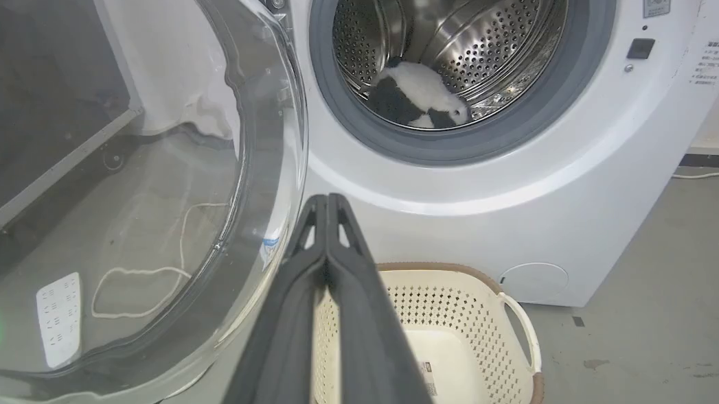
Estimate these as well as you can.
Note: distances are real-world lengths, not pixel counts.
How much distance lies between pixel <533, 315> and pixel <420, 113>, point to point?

43.9 cm

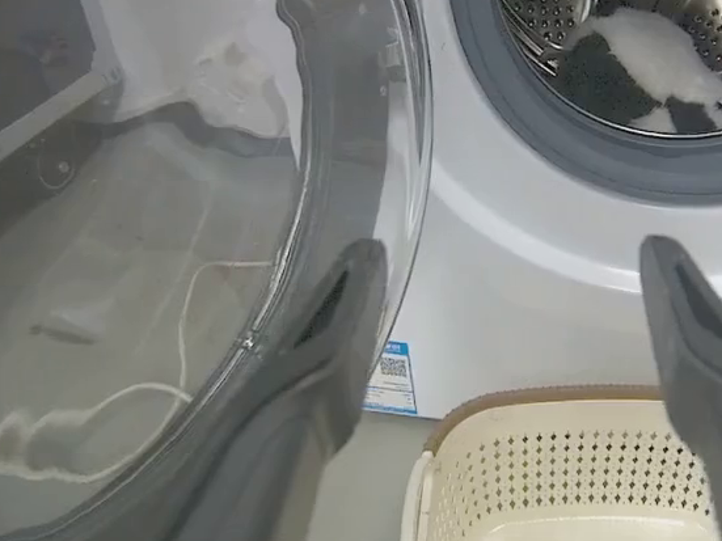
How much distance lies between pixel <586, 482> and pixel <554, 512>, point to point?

4.3 cm

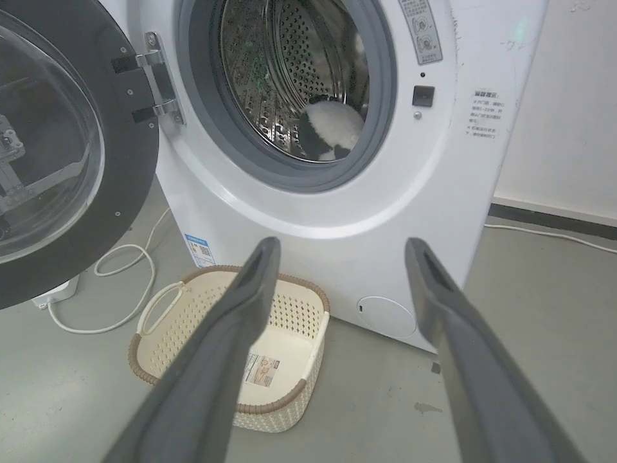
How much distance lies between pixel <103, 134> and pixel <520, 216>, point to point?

99.1 cm

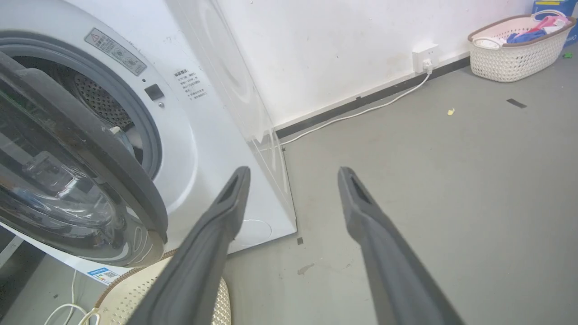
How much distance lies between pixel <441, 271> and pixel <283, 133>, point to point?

74.8 cm

